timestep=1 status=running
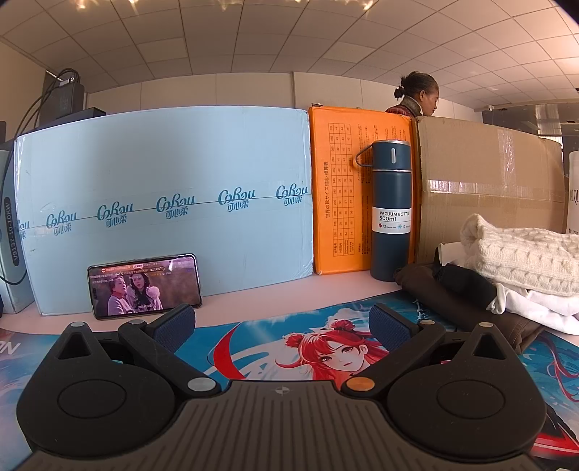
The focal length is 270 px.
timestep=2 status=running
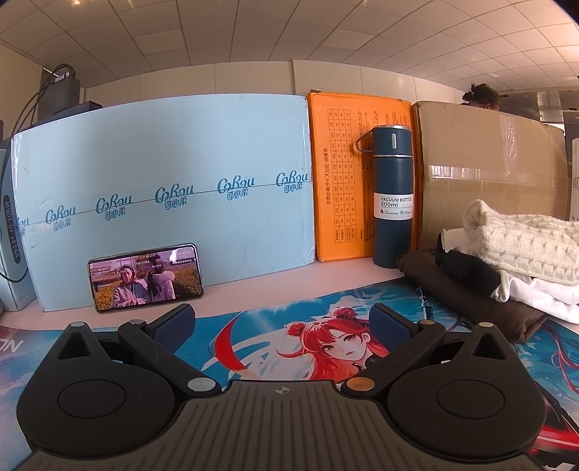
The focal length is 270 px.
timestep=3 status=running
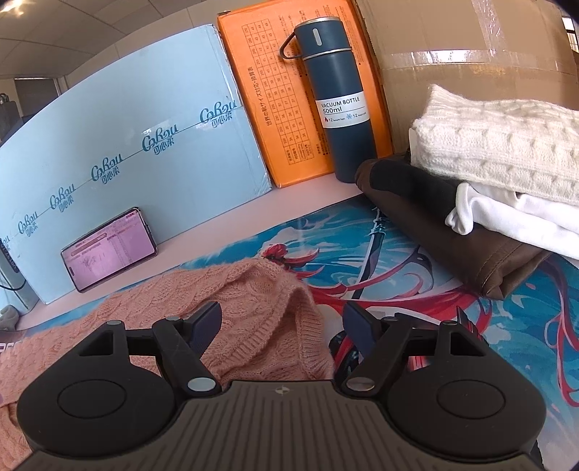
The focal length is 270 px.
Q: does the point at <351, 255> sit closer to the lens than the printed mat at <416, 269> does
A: no
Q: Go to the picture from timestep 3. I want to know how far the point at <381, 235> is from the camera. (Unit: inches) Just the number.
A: 9.2
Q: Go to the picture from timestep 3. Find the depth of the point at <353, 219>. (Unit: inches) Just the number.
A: 10.7
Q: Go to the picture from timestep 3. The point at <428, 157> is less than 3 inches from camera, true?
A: no
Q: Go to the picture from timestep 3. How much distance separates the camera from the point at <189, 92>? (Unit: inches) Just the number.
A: 12.2
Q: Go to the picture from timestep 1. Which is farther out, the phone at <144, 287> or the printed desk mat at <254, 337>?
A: phone
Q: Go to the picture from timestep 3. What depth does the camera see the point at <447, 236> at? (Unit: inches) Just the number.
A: 6.0
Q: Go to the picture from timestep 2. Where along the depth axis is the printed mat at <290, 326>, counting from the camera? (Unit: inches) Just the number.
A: 10.8
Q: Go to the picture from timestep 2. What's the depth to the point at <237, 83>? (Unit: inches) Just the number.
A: 139.5
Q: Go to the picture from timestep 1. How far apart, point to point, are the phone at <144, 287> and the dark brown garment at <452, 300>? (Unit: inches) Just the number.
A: 15.1
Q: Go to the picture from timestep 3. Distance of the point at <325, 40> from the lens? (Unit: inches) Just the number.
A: 9.8
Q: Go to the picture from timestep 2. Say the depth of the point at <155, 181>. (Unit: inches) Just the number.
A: 12.9
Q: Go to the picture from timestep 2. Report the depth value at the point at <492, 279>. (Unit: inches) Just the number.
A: 7.7
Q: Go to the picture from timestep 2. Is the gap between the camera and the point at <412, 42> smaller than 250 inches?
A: yes
